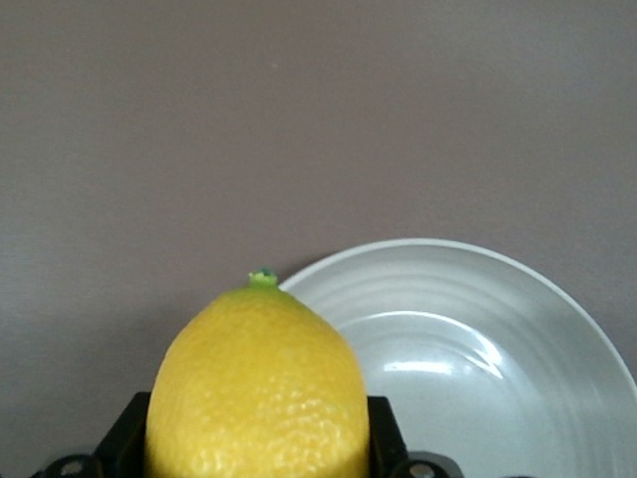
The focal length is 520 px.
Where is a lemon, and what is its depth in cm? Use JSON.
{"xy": [257, 432], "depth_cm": 11.6}
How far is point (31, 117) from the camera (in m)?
0.234
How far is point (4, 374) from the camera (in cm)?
21.5
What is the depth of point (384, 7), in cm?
26.6
